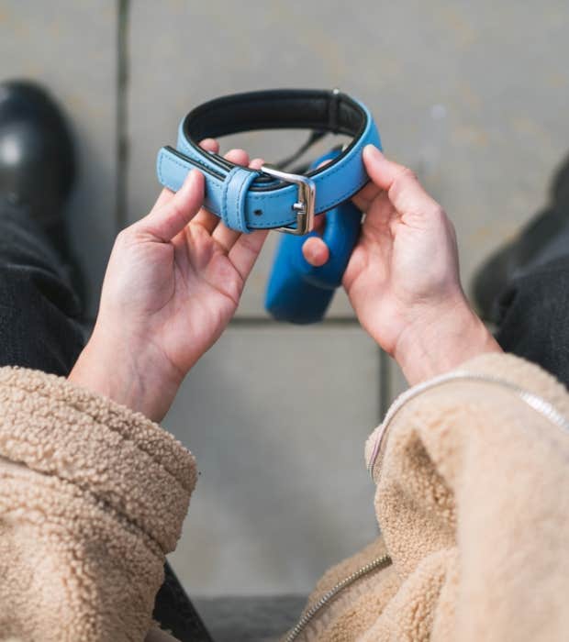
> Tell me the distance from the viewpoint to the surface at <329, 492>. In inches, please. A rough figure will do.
39
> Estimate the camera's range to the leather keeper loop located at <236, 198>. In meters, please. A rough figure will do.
0.69
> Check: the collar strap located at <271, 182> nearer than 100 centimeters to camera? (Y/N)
Y
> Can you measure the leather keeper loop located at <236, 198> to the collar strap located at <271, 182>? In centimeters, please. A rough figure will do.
2
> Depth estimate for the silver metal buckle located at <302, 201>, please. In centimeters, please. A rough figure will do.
69
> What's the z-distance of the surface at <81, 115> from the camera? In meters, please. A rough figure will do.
1.03
